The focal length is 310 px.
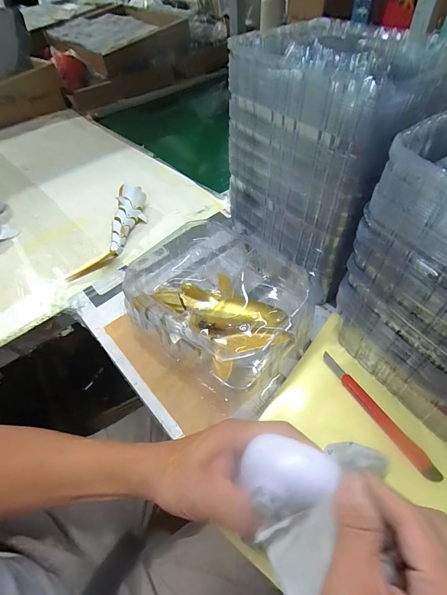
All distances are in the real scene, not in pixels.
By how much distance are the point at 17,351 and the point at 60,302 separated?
0.094 metres

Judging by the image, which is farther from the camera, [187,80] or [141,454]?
[187,80]

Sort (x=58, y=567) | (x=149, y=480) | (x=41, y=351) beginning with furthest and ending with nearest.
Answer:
1. (x=41, y=351)
2. (x=58, y=567)
3. (x=149, y=480)

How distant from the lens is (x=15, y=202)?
67.6cm

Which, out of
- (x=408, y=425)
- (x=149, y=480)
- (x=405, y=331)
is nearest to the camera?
(x=149, y=480)

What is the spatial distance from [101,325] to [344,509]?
1.188 ft

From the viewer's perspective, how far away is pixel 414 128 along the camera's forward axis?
0.792ft

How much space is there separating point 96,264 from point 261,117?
0.328 m

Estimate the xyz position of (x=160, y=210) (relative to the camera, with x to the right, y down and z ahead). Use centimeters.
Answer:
(-12.1, -16.9, 61.0)

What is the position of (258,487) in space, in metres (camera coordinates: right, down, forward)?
(0.025, 0.135, 0.223)

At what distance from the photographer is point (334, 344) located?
15.97 inches

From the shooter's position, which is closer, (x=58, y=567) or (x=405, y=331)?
(x=405, y=331)

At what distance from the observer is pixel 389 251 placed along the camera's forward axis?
10.64 inches

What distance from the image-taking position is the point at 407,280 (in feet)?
0.861

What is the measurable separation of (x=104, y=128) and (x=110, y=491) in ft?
3.177

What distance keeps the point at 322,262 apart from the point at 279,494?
0.845ft

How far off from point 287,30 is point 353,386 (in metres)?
0.427

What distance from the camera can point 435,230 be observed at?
0.740 feet

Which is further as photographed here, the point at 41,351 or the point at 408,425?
the point at 41,351

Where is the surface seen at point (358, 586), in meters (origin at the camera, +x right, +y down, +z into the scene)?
(0.070, 0.150, 0.163)

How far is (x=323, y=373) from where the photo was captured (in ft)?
1.228

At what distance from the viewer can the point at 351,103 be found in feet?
0.857

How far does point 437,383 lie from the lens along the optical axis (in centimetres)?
28.4
